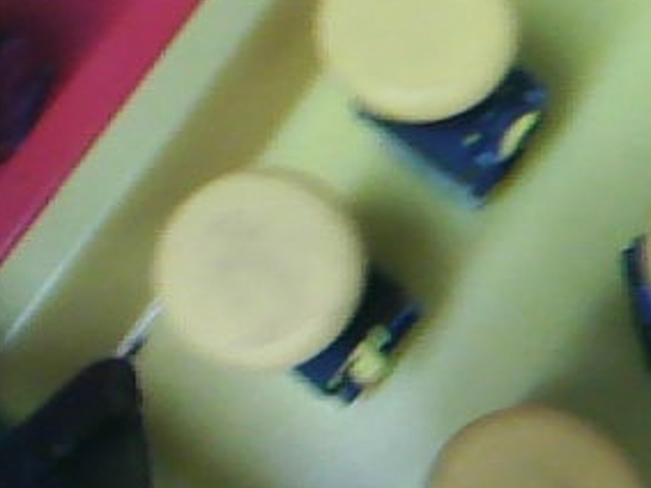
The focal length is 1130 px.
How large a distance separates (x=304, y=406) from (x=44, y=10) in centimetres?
12.9

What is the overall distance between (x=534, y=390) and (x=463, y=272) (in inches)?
1.28

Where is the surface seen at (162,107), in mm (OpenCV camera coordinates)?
(-38, -32, 268)

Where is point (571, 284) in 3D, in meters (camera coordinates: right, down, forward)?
(0.059, 0.010, 0.270)

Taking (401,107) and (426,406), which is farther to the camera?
(426,406)

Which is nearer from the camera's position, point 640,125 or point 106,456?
point 106,456

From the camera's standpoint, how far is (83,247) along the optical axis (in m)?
0.266

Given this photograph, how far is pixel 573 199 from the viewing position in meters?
0.273

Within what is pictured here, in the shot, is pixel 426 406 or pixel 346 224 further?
pixel 426 406

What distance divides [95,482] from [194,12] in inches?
7.28

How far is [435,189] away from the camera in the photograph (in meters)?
0.281

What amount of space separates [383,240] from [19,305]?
84 millimetres

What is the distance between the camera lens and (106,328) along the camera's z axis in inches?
11.11

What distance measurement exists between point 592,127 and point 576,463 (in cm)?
10.5

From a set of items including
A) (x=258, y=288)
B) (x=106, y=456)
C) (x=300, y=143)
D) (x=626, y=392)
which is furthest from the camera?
(x=300, y=143)

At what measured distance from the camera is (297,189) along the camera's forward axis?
0.210 meters

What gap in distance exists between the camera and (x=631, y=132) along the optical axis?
27.3cm

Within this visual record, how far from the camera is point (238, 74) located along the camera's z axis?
27.3 cm

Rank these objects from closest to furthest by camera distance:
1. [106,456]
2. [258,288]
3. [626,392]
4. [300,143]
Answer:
1. [106,456]
2. [258,288]
3. [626,392]
4. [300,143]

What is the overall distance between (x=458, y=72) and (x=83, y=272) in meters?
0.107

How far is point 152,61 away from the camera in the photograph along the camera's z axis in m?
0.270

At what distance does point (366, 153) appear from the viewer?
28.6 centimetres

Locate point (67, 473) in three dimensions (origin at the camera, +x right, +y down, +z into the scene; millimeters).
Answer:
(-20, 18, 97)
